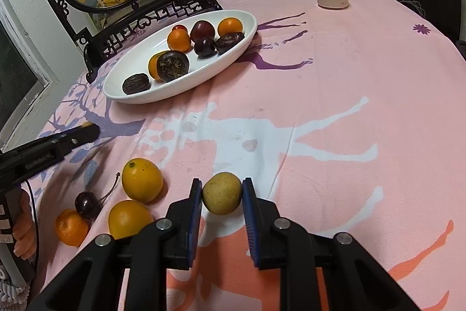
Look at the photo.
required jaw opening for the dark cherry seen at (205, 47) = 1 inch
